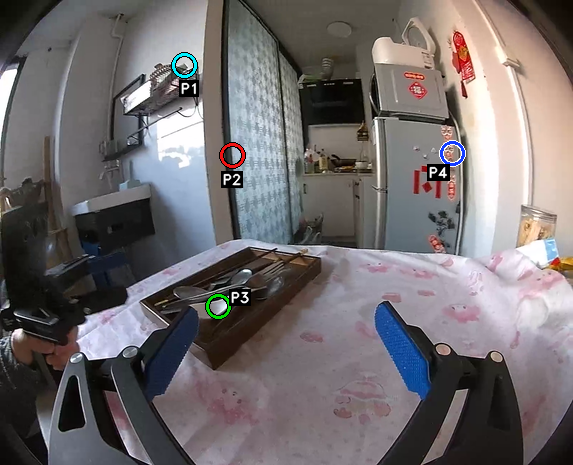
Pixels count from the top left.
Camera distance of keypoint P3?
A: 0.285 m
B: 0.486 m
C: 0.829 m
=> A
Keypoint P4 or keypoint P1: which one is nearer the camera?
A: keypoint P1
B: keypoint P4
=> A
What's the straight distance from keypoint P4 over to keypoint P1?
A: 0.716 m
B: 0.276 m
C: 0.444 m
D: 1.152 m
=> D
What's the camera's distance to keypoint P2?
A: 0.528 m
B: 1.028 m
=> B
